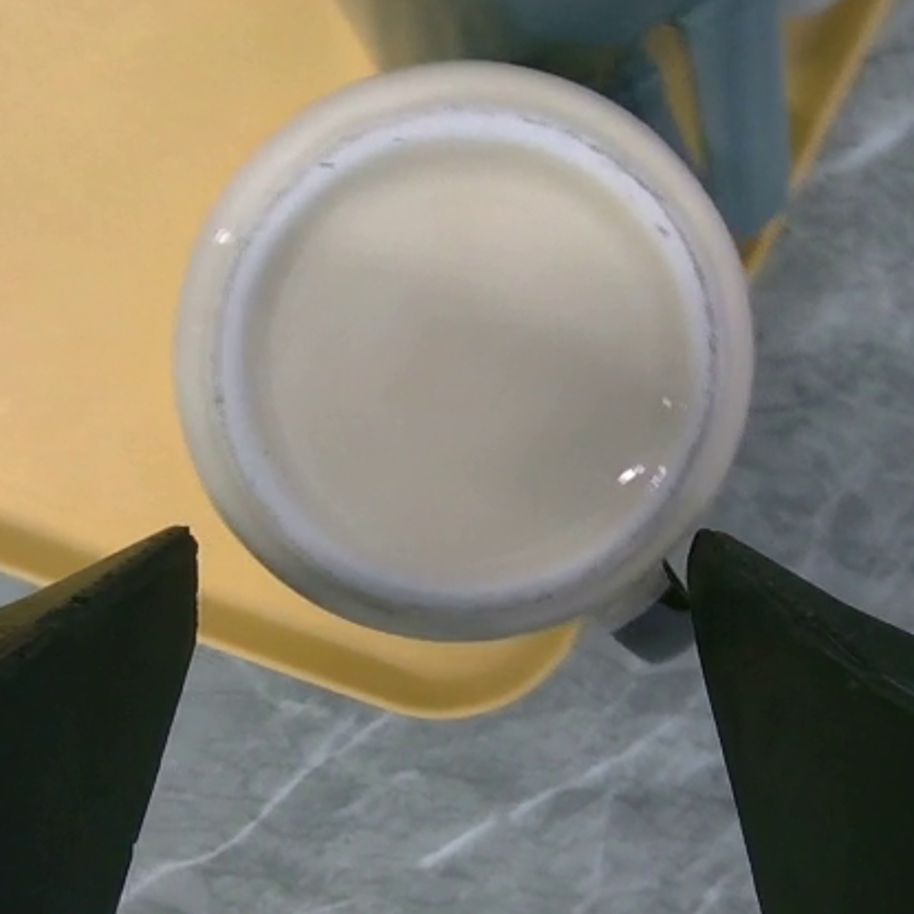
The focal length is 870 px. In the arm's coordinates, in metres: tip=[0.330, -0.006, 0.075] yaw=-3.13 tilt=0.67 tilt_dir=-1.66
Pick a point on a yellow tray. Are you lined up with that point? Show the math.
Yellow tray: at (7, 111)
Where the gripper would land, going straight down: (440, 549)
Gap right in the image ≈ -0.091 m
Gap up in the image ≈ 0.081 m
Image right, in the arm's axes = (cos(yaw), sin(yaw)) = (cos(-3.13), sin(-3.13)) = (-1.000, -0.012)
Image up, in the arm's axes = (-sin(yaw), cos(yaw)) = (0.012, -1.000)
Move = gap right × image right + gap up × image up = -0.091 × (-1.000, -0.012) + 0.081 × (0.012, -1.000) = (0.092, -0.080) m
New position = tip + move = (0.330, -0.006) + (0.092, -0.080) = (0.422, -0.086) m
Distance to move = √(0.092² + (-0.080)²) = 0.122 m
Lined up (within 0.02 m)? 0.122 ≥ 0.02, so no
